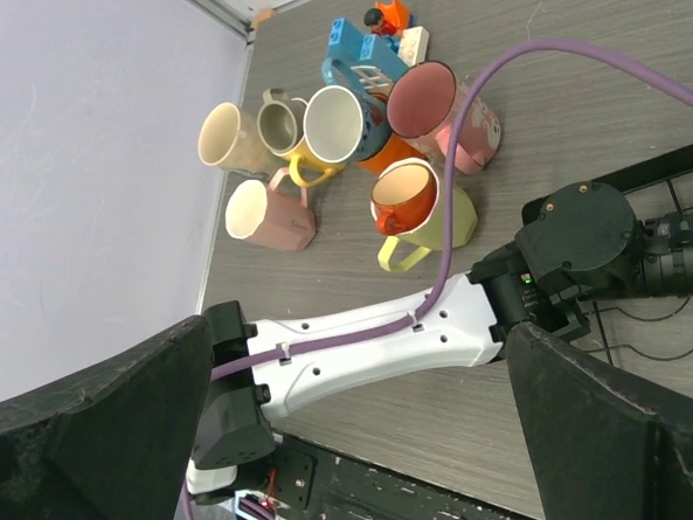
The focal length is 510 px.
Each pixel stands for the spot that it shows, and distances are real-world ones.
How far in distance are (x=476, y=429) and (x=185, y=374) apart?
0.466 m

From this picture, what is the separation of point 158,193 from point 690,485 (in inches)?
37.34

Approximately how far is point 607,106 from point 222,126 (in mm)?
497

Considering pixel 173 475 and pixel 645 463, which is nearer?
pixel 645 463

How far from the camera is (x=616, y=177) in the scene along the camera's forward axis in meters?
0.429

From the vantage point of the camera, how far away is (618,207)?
0.942 ft

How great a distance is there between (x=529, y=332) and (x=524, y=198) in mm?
455

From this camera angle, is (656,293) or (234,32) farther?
(234,32)

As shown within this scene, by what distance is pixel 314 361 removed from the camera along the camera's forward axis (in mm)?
349

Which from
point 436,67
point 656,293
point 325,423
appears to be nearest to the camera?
point 656,293

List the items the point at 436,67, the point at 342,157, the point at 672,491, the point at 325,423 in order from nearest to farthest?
the point at 672,491, the point at 436,67, the point at 342,157, the point at 325,423

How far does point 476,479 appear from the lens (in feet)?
1.700

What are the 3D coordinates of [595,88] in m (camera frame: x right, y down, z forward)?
(0.264, -0.182, 0.525)

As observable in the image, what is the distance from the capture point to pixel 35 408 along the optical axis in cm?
8.2

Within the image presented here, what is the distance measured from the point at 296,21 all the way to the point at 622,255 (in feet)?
2.545

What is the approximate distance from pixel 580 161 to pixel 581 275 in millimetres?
267

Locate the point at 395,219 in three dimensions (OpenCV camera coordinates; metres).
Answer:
(0.049, -0.040, 0.498)

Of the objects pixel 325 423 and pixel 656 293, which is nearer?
pixel 656 293

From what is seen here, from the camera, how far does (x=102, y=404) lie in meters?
0.088

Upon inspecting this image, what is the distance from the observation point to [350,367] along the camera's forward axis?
0.350 meters

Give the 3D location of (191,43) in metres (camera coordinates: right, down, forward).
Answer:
(-0.288, -0.402, 0.956)

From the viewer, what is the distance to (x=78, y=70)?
32.02 inches

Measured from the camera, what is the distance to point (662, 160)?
409mm
